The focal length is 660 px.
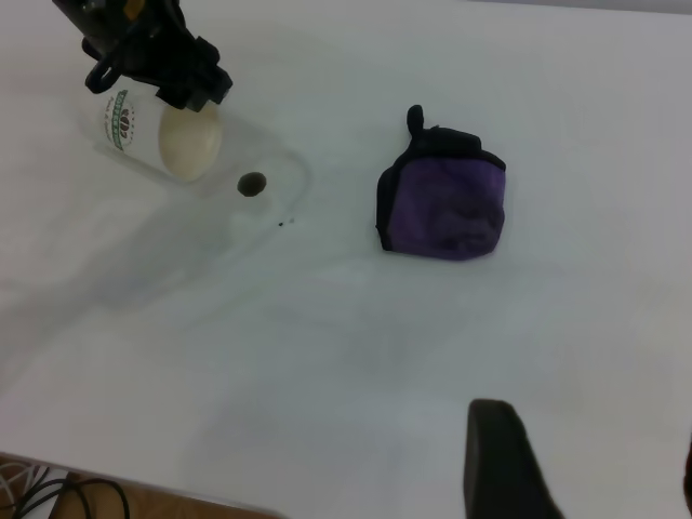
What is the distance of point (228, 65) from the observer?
0.730 m

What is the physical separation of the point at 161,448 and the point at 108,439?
4.3cm

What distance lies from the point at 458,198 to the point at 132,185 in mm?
315

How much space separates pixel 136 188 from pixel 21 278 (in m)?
0.132

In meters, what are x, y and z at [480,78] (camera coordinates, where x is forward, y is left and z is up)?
(0.683, -0.145, 0.193)

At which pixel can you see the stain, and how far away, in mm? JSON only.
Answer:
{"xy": [252, 185], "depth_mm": 632}

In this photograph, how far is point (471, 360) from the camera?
0.512m

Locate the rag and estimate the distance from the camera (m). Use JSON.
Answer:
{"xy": [442, 200], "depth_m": 0.571}

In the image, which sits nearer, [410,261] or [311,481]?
[311,481]

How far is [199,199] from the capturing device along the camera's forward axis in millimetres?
627

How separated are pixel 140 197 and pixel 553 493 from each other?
0.443 m

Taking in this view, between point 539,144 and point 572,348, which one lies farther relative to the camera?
point 539,144

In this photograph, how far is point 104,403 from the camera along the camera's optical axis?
520mm

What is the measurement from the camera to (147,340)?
54.8 cm

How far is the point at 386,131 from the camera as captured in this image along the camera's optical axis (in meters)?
0.654

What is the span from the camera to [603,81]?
66.4cm

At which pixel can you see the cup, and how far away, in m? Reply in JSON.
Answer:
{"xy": [162, 125], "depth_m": 0.599}

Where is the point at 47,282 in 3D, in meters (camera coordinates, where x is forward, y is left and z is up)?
(0.589, 0.260, -0.016)

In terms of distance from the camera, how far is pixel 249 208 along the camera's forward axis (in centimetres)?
61.6
